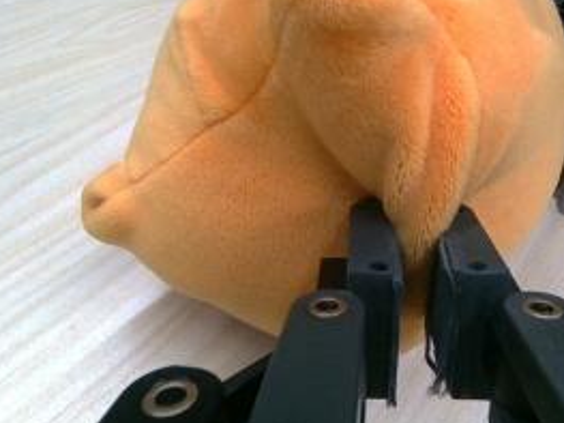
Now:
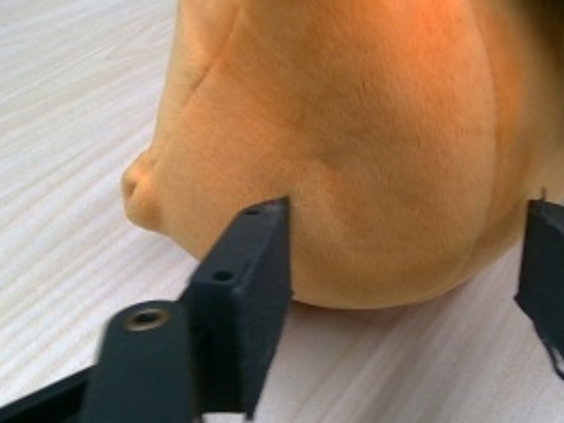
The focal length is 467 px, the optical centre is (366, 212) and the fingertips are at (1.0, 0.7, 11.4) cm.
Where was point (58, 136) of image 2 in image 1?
out of view
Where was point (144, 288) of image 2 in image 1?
[87, 296]
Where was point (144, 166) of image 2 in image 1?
[119, 182]
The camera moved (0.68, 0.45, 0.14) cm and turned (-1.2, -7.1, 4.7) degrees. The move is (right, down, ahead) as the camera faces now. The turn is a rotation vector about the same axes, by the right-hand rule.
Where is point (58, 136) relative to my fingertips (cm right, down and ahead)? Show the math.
In image 1: out of view, so can't triangulate
Estimated depth ≈ 20.8 cm
Right of the camera ≈ -13.9 cm
Down from the camera ≈ -3.4 cm
Offset = (right, down, depth) − fingertips = (-13.9, -3.4, 20.8) − (1.0, 0.7, 11.4) = (-14.9, -4.1, 9.4) cm
Between the fingers? no
